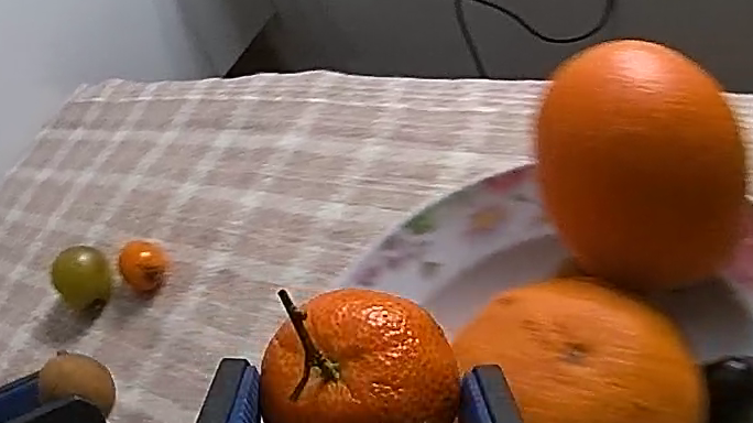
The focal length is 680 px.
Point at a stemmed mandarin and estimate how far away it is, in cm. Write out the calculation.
Position in the image: (362, 387)
Endpoints: (261, 369), (452, 420)
Size in the image = sqrt((452 - 261)**2 + (420 - 369)**2) = 198 px
Physical size ~ 3.6 cm
Distance from the camera = focal length * physical size / size in the image = 680 * 3.6 / 198 = 12.4 cm
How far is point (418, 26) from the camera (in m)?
0.662
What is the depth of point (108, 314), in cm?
33.1
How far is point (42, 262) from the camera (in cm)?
38.0
